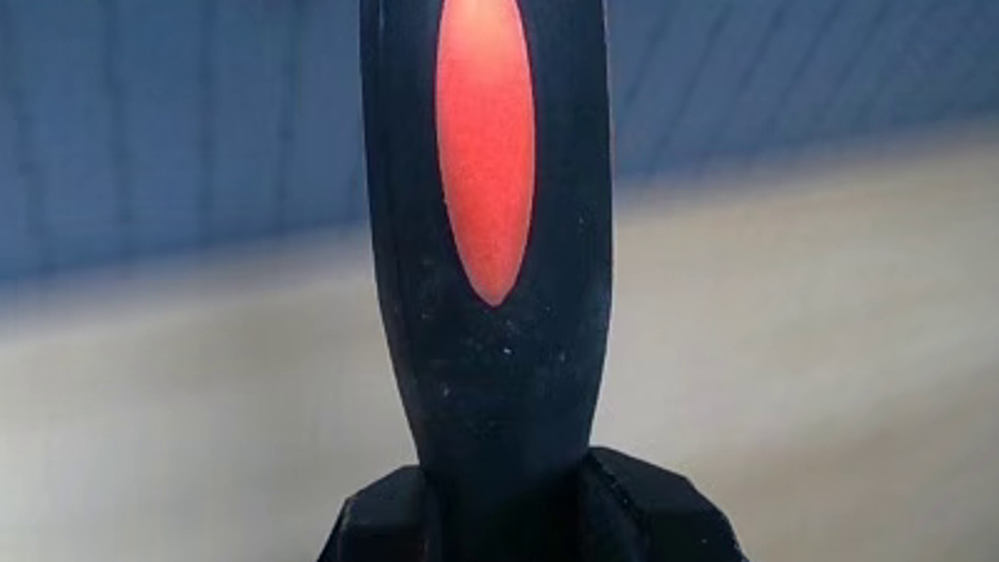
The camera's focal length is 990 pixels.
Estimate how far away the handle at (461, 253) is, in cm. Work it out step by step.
True size ≈ 2.2 cm
Edge pixels: (375, 257), (609, 247)
Apparent size = √((609 - 375)² + (257 - 247)²) = 234 px
Distance from the camera = focal length · true size / apparent size = 990 · 2.2 / 234 = 9.3 cm
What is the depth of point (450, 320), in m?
0.092
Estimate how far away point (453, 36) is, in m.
0.087
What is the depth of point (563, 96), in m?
0.089
